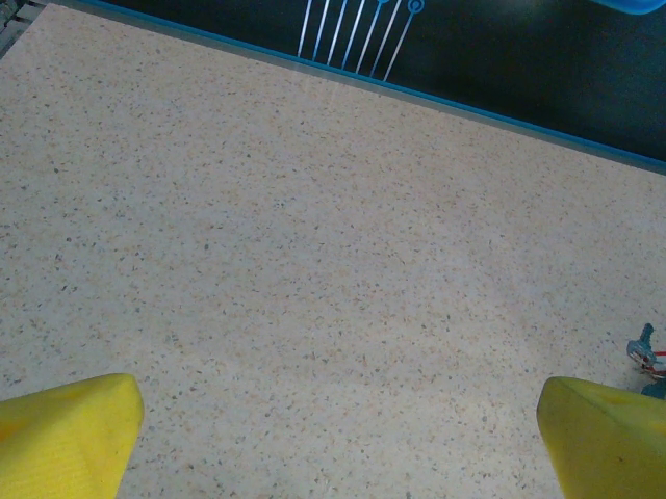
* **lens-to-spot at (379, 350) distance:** 12.5 in
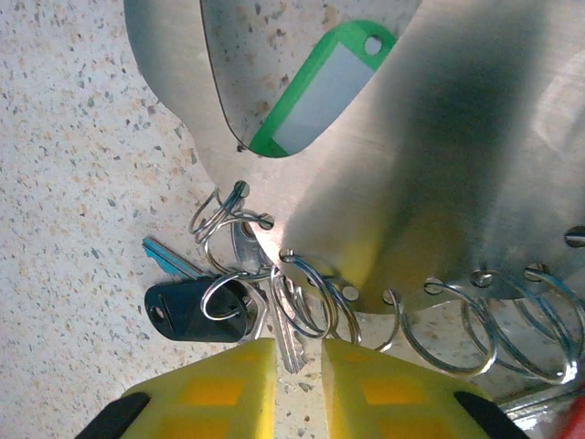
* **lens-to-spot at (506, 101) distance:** 2.5 in
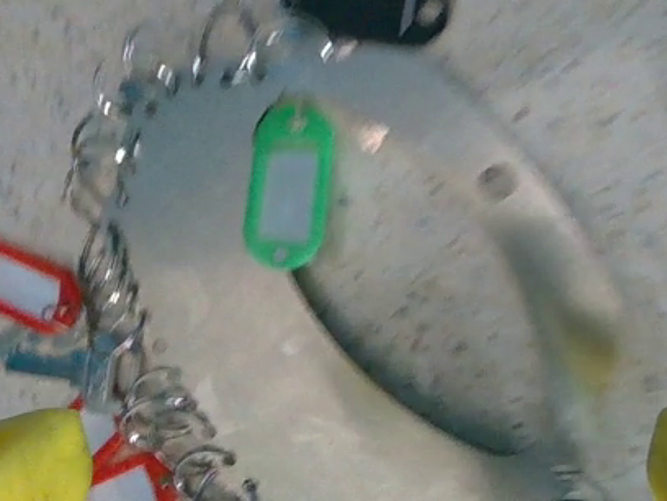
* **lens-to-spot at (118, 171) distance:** 8.1 in
